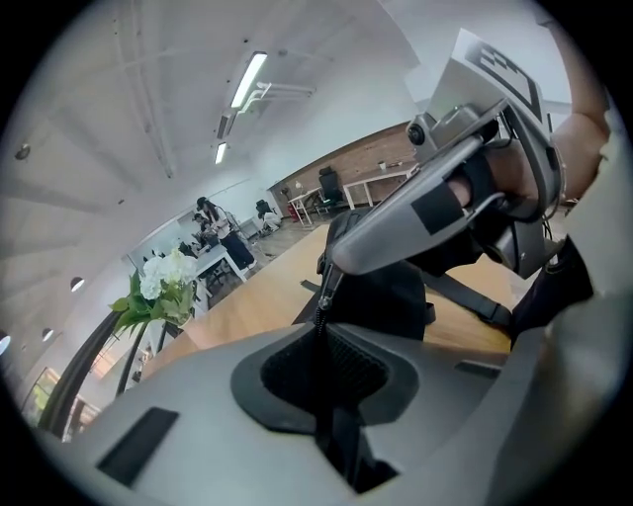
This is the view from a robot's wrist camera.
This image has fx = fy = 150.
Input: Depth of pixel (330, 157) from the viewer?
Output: 118.7 in.
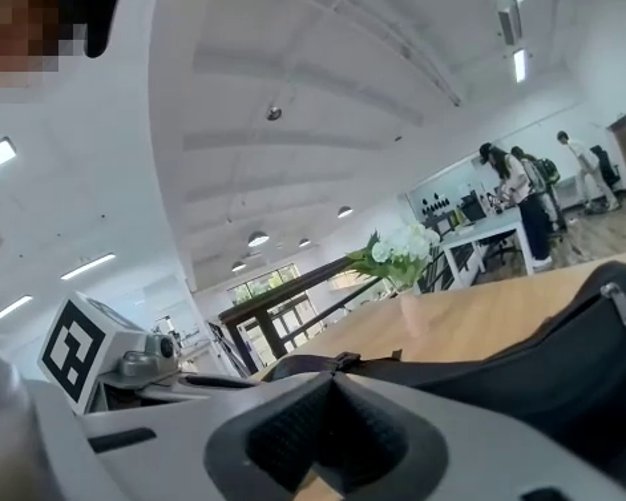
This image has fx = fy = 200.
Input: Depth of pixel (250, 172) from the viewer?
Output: 172.8 in.
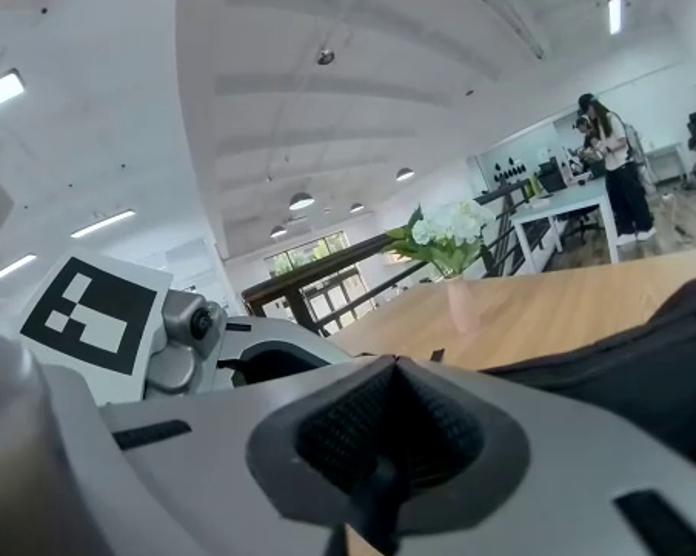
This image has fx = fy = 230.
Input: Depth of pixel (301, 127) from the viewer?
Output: 158.4 in.
